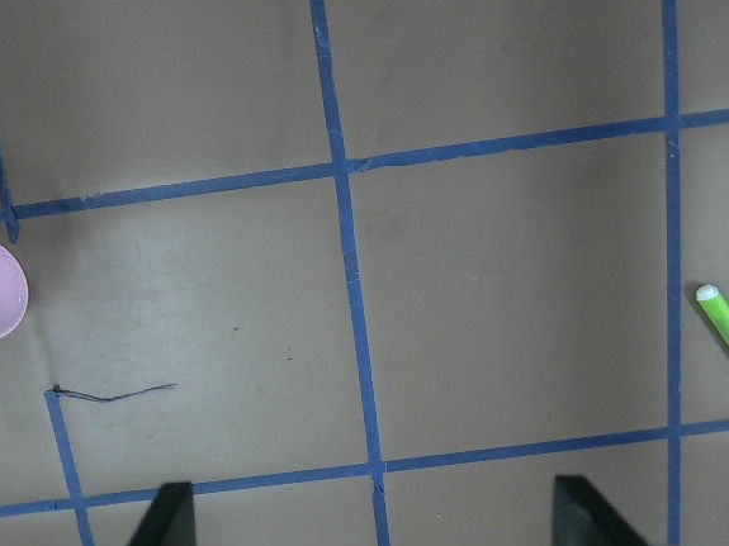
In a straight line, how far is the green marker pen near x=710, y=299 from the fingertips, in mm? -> 384 mm
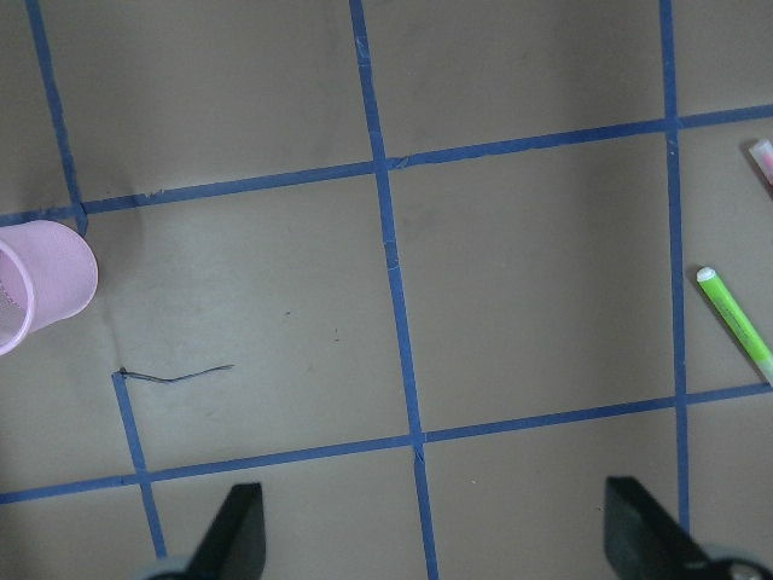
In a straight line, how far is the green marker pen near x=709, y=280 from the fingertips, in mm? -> 402 mm
